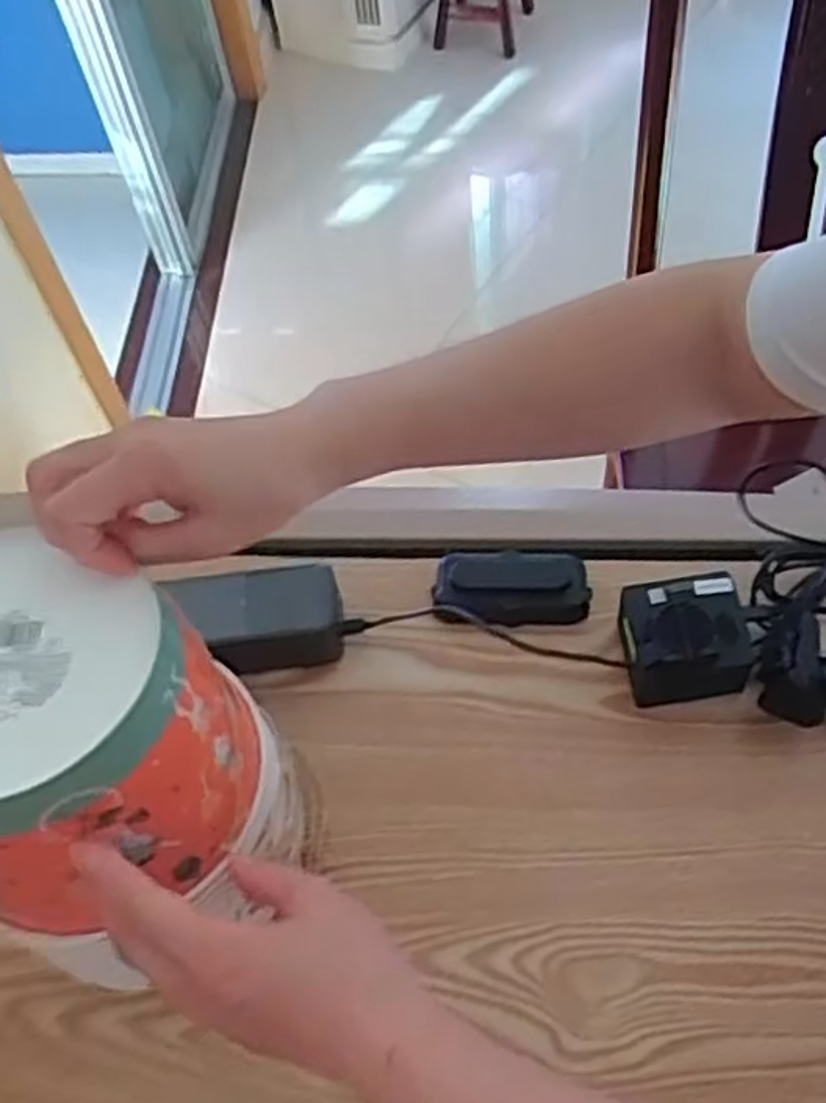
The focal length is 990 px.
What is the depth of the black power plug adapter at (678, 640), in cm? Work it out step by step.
Edge pixels: (623, 652), (751, 632)
Physical size ≈ 8.8 cm
Size in the image = sqrt((751 - 623)^2 + (652 - 632)^2) = 130 px
Depth = focal length * physical size / size in the image = 990 * 8.8 / 130 = 67.0 cm
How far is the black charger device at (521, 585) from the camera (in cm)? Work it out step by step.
Edge pixels: (432, 589), (591, 589)
Physical size ≈ 11.2 cm
Size in the image = 591 - 432 = 159 px
Depth = focal length * physical size / size in the image = 990 * 11.2 / 159 = 69.7 cm
